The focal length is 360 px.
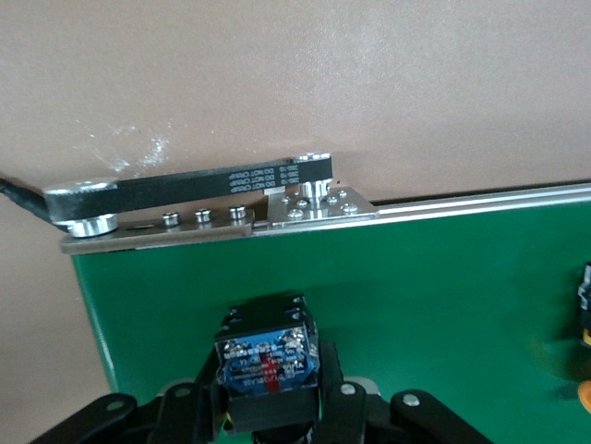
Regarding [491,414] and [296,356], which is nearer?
[296,356]

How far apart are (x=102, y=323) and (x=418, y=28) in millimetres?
221

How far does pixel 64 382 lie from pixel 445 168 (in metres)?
0.288

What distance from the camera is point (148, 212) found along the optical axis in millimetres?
161

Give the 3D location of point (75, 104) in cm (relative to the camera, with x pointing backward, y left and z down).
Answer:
(-19.2, 12.1, -6.6)

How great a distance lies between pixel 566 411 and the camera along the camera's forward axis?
0.632 feet

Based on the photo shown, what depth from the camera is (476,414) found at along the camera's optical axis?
187 millimetres

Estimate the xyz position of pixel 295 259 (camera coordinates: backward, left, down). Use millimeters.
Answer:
(-155, 1, 14)

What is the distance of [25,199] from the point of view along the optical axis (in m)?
0.198

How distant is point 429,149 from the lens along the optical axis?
0.713 ft

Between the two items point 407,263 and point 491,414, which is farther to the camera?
point 491,414

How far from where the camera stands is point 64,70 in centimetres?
18.7

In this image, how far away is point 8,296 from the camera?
220mm

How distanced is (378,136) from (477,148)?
0.211 ft

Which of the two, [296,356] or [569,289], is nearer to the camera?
[296,356]

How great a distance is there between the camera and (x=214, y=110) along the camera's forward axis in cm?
20.0

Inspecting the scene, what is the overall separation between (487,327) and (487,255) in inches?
1.50
